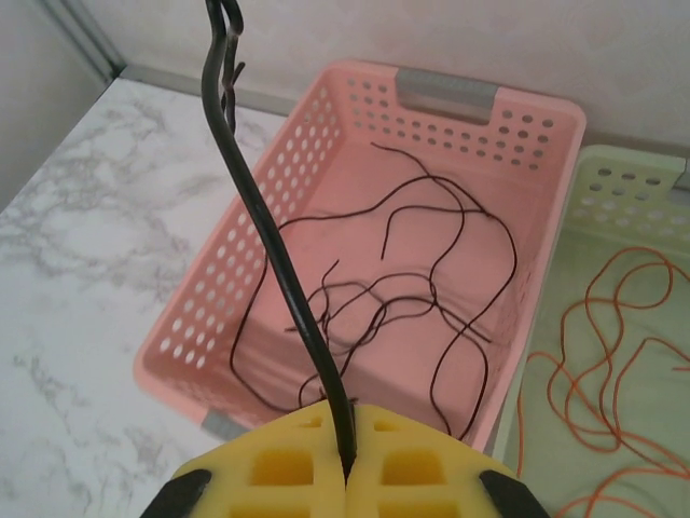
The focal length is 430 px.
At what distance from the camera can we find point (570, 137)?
0.291m

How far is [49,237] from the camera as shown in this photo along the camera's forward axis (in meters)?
0.437

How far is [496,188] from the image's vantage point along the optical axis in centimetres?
36.2

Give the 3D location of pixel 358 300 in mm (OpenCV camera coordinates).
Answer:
(11, 31, 345)

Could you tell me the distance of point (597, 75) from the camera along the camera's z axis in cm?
30.3

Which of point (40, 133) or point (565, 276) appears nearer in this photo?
point (565, 276)

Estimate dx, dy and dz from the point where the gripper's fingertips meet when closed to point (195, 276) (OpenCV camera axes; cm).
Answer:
(-10.4, -2.5, 20.0)

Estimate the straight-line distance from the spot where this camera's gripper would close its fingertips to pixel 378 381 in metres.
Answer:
0.229

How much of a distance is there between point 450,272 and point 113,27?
502 millimetres

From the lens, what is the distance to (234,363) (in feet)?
1.118

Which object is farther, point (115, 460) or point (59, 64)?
point (59, 64)

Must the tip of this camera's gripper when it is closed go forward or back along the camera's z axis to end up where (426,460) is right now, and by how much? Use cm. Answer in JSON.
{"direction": "back", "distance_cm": 2.3}

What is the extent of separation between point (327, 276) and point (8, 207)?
0.380 m

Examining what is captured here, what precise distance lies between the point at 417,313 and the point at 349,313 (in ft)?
0.176

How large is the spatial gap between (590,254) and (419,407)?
17.8 centimetres

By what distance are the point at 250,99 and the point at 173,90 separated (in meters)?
0.111

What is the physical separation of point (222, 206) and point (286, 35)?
173mm

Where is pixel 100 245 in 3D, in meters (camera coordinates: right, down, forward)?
(-0.243, -0.017, 0.421)

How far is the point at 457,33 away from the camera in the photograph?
1.054ft

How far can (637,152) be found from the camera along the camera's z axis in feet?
0.901

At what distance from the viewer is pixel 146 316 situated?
14.83 inches

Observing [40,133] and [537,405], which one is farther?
[40,133]

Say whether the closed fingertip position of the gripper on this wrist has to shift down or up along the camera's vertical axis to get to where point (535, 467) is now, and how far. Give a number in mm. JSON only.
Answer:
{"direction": "down", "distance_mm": 98}

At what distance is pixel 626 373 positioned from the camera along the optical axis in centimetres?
28.9

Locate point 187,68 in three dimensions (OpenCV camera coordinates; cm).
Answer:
(-19.3, -23.7, 51.6)

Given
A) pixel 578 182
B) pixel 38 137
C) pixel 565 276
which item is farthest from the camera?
pixel 38 137

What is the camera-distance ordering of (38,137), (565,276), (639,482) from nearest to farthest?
1. (639,482)
2. (565,276)
3. (38,137)
